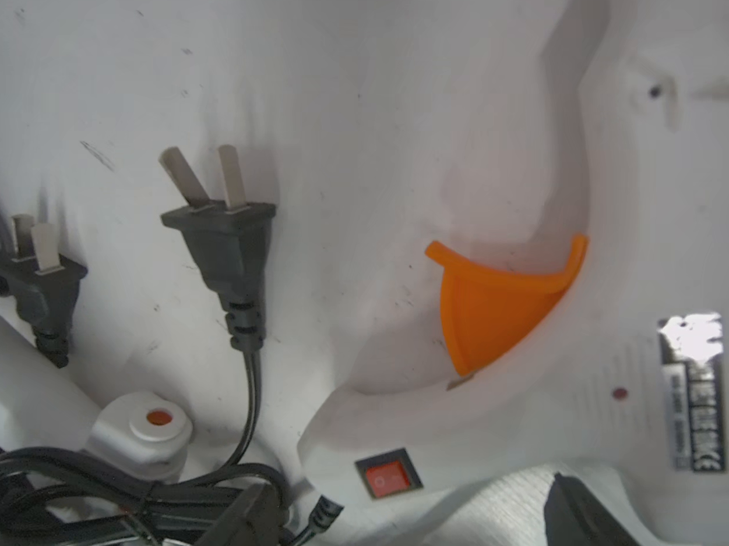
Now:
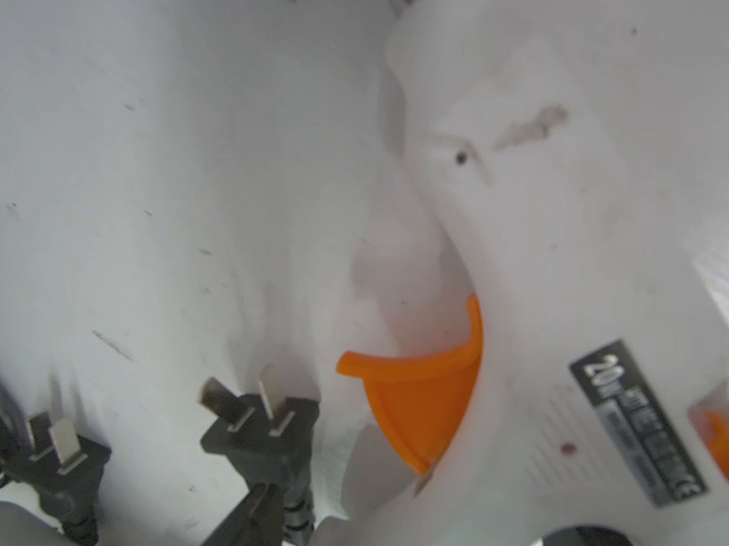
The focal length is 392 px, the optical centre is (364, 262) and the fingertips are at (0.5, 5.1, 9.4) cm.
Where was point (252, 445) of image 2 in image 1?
[205, 217]
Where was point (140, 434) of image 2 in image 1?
[114, 251]
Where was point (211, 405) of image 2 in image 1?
[172, 172]
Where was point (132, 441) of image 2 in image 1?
[107, 259]
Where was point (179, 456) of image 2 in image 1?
[147, 275]
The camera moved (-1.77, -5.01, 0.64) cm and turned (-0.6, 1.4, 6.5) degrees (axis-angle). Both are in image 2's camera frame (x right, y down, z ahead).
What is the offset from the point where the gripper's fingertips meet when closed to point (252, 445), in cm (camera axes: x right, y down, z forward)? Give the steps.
Same point in image 1: (205, 217)
Lens distortion: small
Without the rotation = (205, 217) rotated by (0.6, -1.4, -6.5) degrees = (189, 231)
Disparity in y = 231 - 445 = -214 px
Pixels from centre = 231 - 262 = -31 px
Depth = (focal length · move down - pixels from centre · move ahead) / disparity = (392 · (-5.01) - (-31) · 0.64) / (-214) = (-1963.92 - (-19.84)) / (-214) = -1944.08 / (-214) = 9.1 cm
Right of the camera ≈ -2.6 cm
Down from the camera ≈ 4.0 cm
Offset = (right, down, depth) - fingertips = (-2.6, 4.0, 9.1) - (0.5, 5.1, 9.4) = (-3.1, -1.1, -0.3) cm
Between the fingers? maybe
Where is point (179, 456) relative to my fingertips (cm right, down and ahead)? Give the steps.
Same point in image 1: (147, 275)
Lens distortion: small, but non-square pixels can throw off triangulation
Estimated depth ≈ 13.3 cm
Right of the camera ≈ -6.3 cm
Down from the camera ≈ 6.2 cm
Offset = (right, down, depth) - fingertips = (-6.3, 6.2, 13.3) - (0.5, 5.1, 9.4) = (-6.8, 1.1, 3.9) cm
Between the fingers? no
